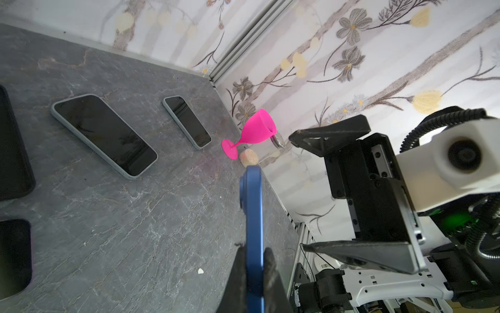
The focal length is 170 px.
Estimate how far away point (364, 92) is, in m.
0.606
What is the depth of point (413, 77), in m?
0.551
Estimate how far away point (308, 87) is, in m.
0.666
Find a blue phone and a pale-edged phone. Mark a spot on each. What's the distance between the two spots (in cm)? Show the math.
Blue phone: at (250, 181), depth ≈ 8.4 cm
Pale-edged phone: at (84, 113), depth ≈ 28.2 cm
Difference across the image ≈ 28.5 cm
Depth difference = 28.2 - 8.4 = 19.8 cm
Straight-line distance = √(difference across the image² + depth difference²) = √(28.5² + 19.8²) = 34.7 cm
